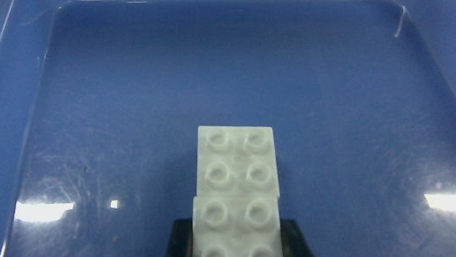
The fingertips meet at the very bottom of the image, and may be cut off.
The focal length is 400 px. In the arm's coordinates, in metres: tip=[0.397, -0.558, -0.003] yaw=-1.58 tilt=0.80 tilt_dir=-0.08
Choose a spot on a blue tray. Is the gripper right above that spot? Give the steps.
Blue tray: at (112, 44)
Spot straight below the gripper: (233, 245)
Error right in the picture ≈ -0.061 m
Error up in the picture ≈ 0.111 m
Picture right, in the arm's axes = (cos(yaw), sin(yaw)) = (cos(-1.58), sin(-1.58)) = (-0.009, -1.000)
Picture up, in the arm's axes = (-sin(yaw), cos(yaw)) = (1.000, -0.009)
Move = error right × picture right + error up × picture up = -0.061 × (-0.009, -1.000) + 0.111 × (1.000, -0.009) = (0.112, 0.060) m
Target = tip + move = (0.397, -0.558) + (0.112, 0.060) = (0.509, -0.498) m
Distance to move = √(0.112² + 0.060²) = 0.127 m
Lined up (within 0.02 m)? 0.127 ≥ 0.02, so no
